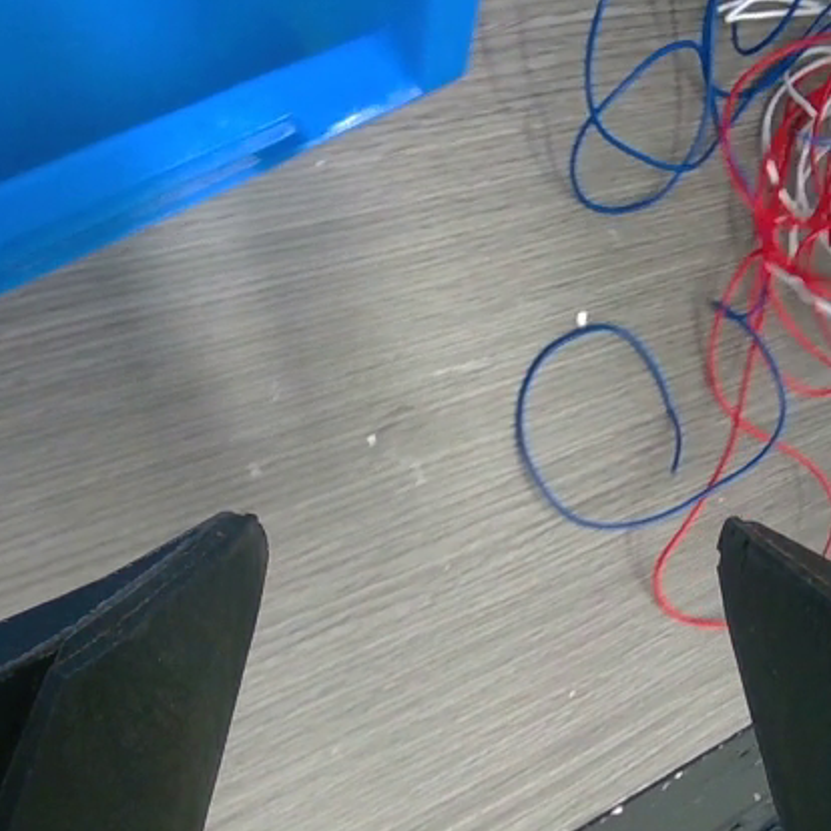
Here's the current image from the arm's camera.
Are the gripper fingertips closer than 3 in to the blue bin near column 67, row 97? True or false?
False

